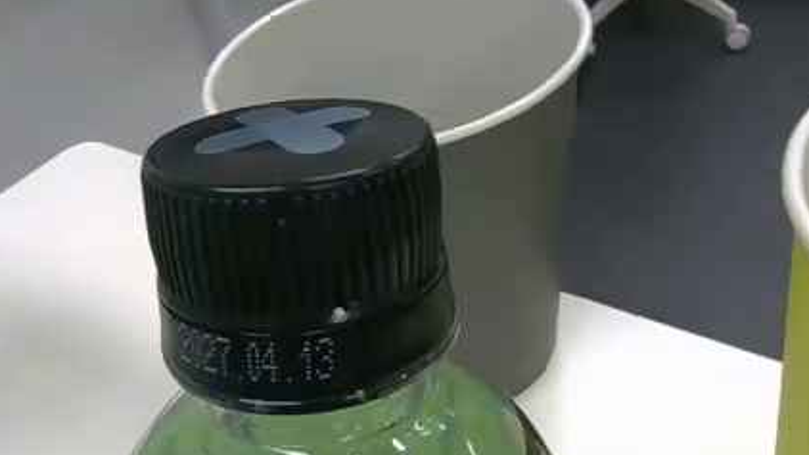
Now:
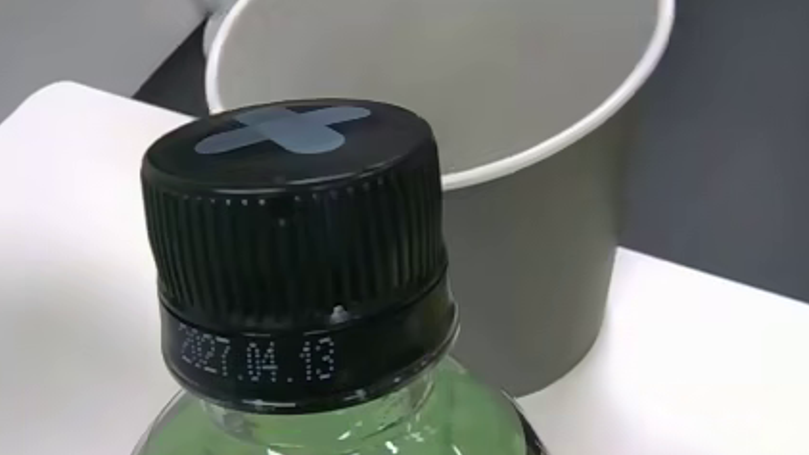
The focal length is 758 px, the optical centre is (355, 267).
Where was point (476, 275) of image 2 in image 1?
hidden
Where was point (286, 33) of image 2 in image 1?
[283, 68]
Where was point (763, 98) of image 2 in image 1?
[754, 235]
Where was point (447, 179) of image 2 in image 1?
hidden
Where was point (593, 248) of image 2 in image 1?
[531, 254]
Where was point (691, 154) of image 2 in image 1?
[683, 281]
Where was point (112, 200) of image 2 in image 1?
[120, 239]
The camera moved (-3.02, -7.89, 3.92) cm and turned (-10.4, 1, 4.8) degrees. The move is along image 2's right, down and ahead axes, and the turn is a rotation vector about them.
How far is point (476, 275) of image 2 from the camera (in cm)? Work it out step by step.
Match in image 1: hidden, so can't triangulate
Depth ≈ 33.3 cm
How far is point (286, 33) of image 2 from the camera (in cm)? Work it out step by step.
Match in image 1: (283, 68)
Lens distortion: small
Corrected for the turn = (283, 68) rotated by (10.4, -1, -4.8) degrees = (241, -81)
Shift in y = -81 - 33 = -114 px
Pixels from centre = -81 - 267 = -348 px
Depth = (focal length × move down - pixels from centre × move ahead) / shift = (758 × (-7.89) - (-348) × 3.92) / (-114) = (-5980.62 - (-1364.16)) / (-114) = -4616.46 / (-114) = 40.5 cm
